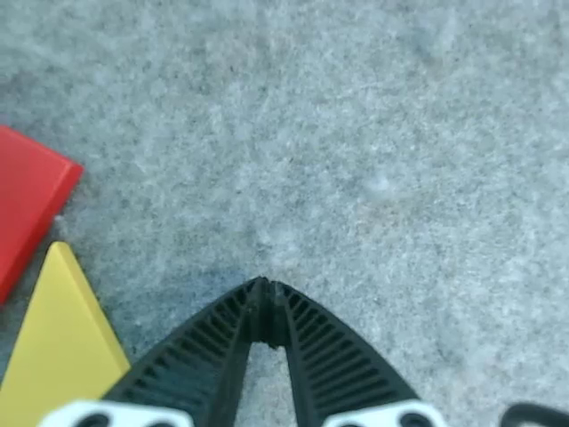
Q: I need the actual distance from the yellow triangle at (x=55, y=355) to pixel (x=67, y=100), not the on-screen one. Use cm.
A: 8.6cm
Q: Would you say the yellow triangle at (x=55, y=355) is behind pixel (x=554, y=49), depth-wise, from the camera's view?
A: Nope
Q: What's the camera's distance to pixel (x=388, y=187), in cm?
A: 14.0cm
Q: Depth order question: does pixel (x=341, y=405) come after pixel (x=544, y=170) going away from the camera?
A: Nope
